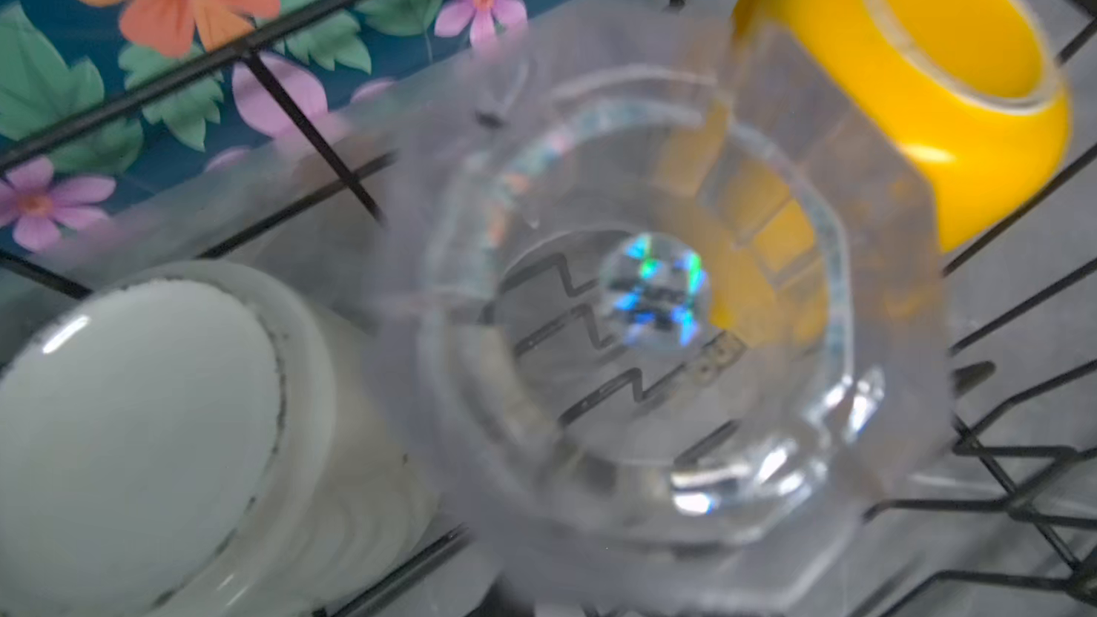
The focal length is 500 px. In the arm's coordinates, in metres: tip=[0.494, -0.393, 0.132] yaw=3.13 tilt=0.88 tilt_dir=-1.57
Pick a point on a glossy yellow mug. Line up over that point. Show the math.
Glossy yellow mug: at (916, 28)
Going straight down, the gripper lands at: (618, 562)
Offset right in the image ~ 0.068 m
Offset up in the image ~ 0.104 m
Image right, in the arm's axes = (cos(yaw), sin(yaw)) = (cos(3.13), sin(3.13)) = (-1.000, 0.012)
Image up, in the arm's axes = (-sin(yaw), cos(yaw)) = (-0.012, -1.000)
Move = offset right * image right + offset up * image up = 0.068 * (-1.000, 0.012) + 0.104 * (-0.012, -1.000) = (-0.069, -0.103) m
Target = tip + move = (0.494, -0.393) + (-0.069, -0.103) = (0.425, -0.496) m
Length of the move = sqrt((-0.069)**2 + (-0.103)**2) = 0.124 m
Lined up already (within 0.02 m)? 0.124 >= 0.02, so no
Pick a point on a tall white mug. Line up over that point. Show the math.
Tall white mug: at (189, 489)
Going straight down, the gripper lands at: (618, 562)
Offset right in the image ~ -0.088 m
Offset up in the image ~ 0.018 m
Image right, in the arm's axes = (cos(yaw), sin(yaw)) = (cos(3.13), sin(3.13)) = (-1.000, 0.012)
Image up, in the arm's axes = (-sin(yaw), cos(yaw)) = (-0.012, -1.000)
Move = offset right * image right + offset up * image up = -0.088 * (-1.000, 0.012) + 0.018 * (-0.012, -1.000) = (0.088, -0.019) m
Target = tip + move = (0.494, -0.393) + (0.088, -0.019) = (0.582, -0.412) m
Length of the move = sqrt(0.088**2 + (-0.019)**2) = 0.090 m
Lined up already (within 0.02 m)? 0.090 >= 0.02, so no
